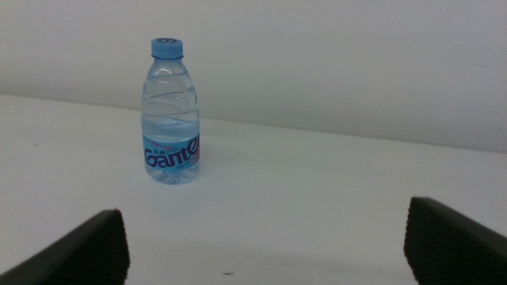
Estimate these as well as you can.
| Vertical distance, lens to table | 0.262 m |
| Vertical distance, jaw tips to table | 0.177 m |
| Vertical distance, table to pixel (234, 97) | 0.025 m |
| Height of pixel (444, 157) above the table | 0.000 m |
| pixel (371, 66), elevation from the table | 0.111 m |
